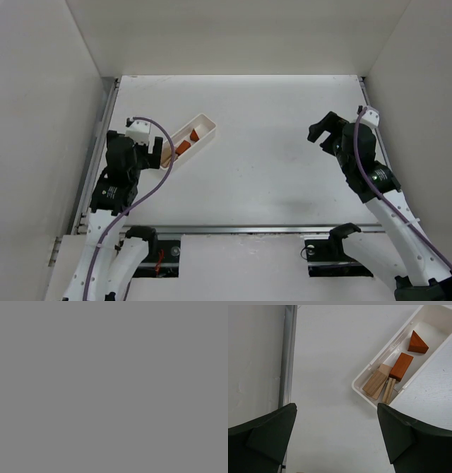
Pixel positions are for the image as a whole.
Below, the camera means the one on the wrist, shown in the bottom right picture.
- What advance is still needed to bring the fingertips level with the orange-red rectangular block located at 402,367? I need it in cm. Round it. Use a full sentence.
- To be level with the orange-red rectangular block located at 402,367, the gripper must still advance 16cm.
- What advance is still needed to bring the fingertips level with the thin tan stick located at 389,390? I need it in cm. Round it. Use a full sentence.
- To be level with the thin tan stick located at 389,390, the gripper must still advance 12cm.
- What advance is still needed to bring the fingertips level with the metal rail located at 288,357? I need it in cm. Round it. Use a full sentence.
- To be level with the metal rail located at 288,357, the gripper must still advance 30cm.
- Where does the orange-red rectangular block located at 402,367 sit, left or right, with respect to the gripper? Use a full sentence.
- With respect to the fingers, the orange-red rectangular block located at 402,367 is located on the right.
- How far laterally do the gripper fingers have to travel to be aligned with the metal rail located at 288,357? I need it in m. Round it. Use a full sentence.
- Measured sideways from the fingers, the position of the metal rail located at 288,357 is 0.17m left.
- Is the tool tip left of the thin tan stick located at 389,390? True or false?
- true
